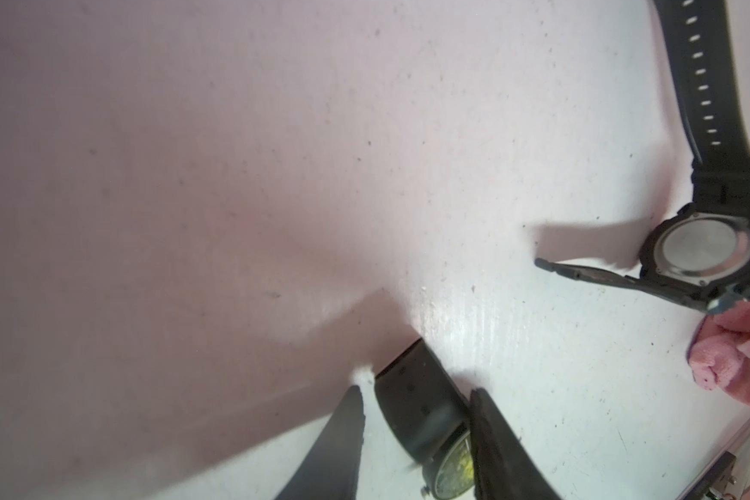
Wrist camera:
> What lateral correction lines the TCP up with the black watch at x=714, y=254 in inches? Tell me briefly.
5.6 inches to the right.
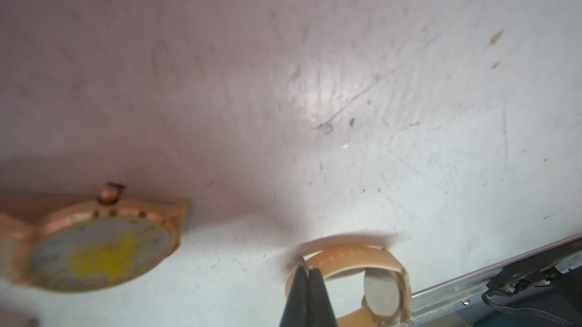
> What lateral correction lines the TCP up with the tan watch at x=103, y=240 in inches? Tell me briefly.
2.0 inches to the left.
